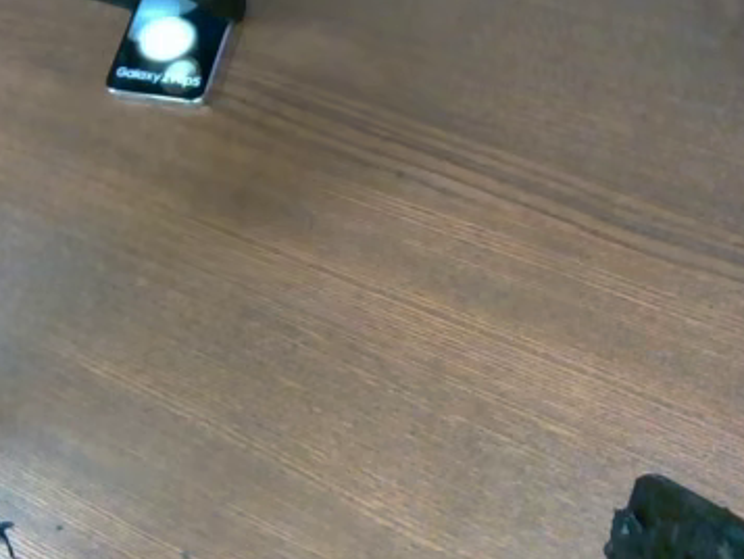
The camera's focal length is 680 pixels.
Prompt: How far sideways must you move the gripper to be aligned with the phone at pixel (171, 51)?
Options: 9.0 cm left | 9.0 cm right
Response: 9.0 cm left

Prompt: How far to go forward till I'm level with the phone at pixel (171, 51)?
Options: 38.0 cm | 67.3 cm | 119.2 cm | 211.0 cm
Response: 38.0 cm

